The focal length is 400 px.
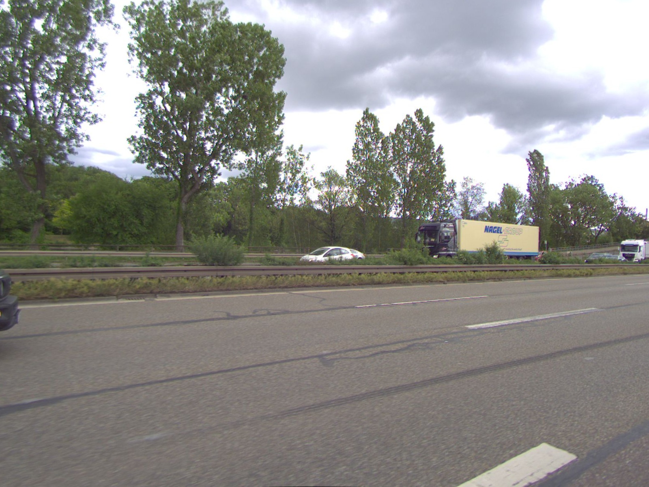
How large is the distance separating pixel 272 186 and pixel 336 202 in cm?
970

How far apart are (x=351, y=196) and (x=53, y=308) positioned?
137ft

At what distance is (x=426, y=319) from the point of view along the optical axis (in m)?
8.21

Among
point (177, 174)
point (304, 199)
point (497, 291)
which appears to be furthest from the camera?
point (304, 199)

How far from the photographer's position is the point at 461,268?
20.2 meters

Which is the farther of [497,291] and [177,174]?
[177,174]

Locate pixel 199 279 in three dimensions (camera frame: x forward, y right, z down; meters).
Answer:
(12.07, -3.81, 1.06)

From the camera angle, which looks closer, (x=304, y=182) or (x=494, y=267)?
(x=494, y=267)

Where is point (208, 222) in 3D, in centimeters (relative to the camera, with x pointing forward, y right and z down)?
(3804, -1111, -194)

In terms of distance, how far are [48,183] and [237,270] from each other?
86.5 feet

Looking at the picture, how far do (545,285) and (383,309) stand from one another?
11.0 meters

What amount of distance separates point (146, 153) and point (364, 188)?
82.5 ft

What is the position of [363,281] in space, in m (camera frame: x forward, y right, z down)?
(15.64, 1.52, 1.43)

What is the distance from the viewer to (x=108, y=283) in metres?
10.8

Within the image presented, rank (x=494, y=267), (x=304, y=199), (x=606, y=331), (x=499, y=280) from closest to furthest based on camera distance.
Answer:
(x=606, y=331), (x=499, y=280), (x=494, y=267), (x=304, y=199)

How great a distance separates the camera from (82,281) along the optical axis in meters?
10.1

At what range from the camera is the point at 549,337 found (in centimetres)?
677

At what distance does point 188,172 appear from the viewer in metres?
35.3

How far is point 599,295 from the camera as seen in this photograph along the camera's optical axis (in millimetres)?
13907

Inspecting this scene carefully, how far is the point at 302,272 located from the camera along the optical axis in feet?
47.5

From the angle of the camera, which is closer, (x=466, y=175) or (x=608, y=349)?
(x=608, y=349)

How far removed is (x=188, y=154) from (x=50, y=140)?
1047cm

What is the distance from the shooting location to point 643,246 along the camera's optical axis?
2512 inches
